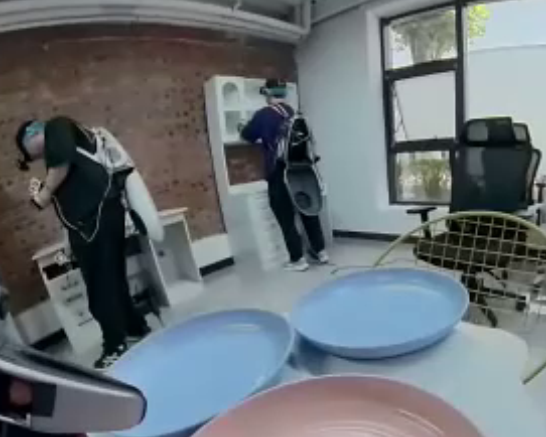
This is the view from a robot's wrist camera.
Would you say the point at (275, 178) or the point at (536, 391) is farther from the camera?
The point at (275, 178)
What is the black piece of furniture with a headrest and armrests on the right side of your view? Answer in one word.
Chair
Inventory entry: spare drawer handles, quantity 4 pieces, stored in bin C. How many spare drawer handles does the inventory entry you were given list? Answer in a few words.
4 pieces
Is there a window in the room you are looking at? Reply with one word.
Yes
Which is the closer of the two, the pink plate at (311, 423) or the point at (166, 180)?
The pink plate at (311, 423)
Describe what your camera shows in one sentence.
Two blue plates and a pink one sit on a white table in the foreground, while two people wearing headgear and backpacks stand near white furniture by a brick wall, with a black office chair by the window.
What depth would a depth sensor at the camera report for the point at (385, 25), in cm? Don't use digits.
Three hundred twenty-seven centimetres
